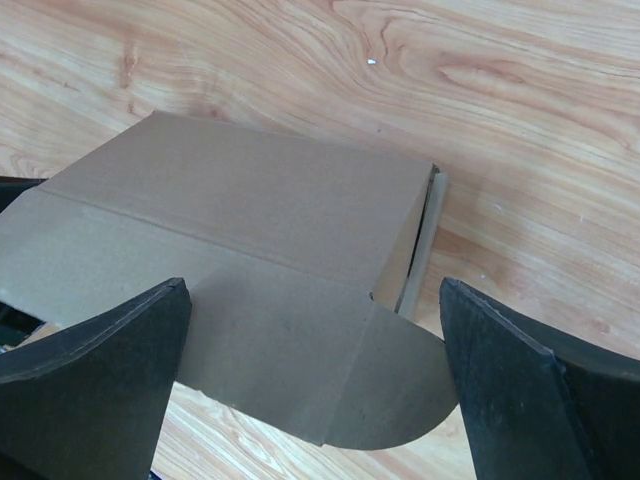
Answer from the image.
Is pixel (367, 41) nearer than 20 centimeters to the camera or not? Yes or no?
No.
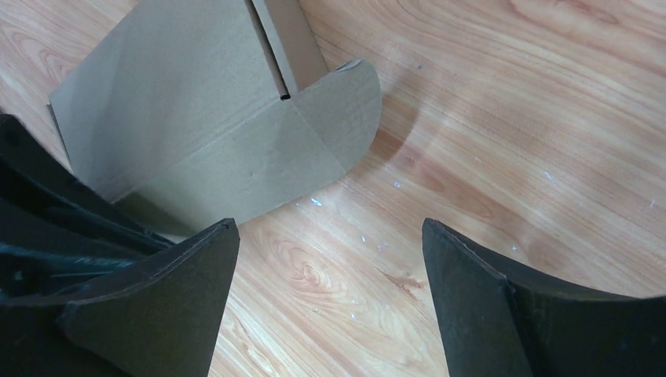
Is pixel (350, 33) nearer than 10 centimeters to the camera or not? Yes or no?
No.
